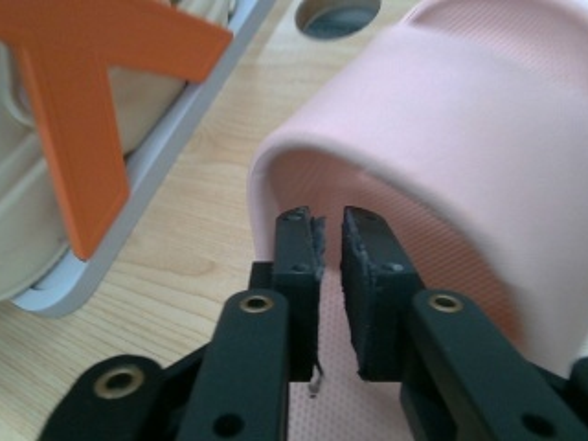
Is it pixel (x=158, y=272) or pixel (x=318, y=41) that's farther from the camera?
pixel (x=318, y=41)
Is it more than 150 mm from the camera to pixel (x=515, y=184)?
no
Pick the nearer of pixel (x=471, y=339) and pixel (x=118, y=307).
pixel (x=471, y=339)
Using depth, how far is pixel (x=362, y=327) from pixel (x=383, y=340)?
5 mm
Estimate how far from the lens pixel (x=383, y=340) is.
78 mm
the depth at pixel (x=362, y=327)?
80 mm
